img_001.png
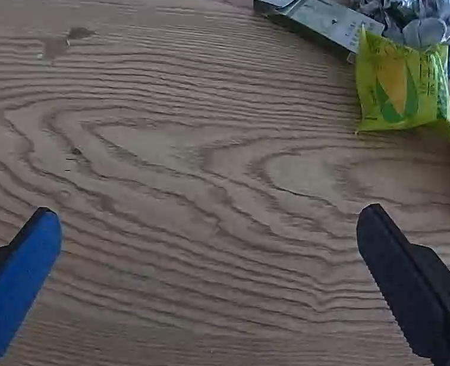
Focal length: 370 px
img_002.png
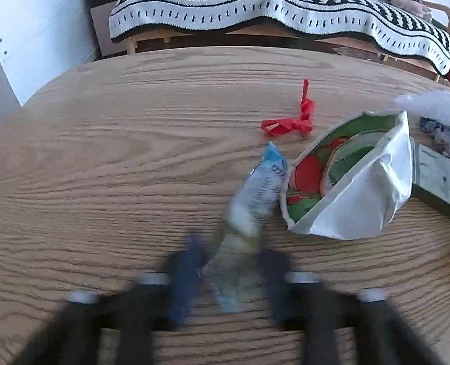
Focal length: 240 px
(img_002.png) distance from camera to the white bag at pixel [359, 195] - 4.0 inches
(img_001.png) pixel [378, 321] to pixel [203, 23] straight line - 9.0 inches
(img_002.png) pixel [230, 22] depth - 28.6 inches
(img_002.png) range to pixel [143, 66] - 10.7 inches
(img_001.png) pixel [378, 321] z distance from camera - 6.8 inches
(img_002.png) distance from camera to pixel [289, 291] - 3.1 inches
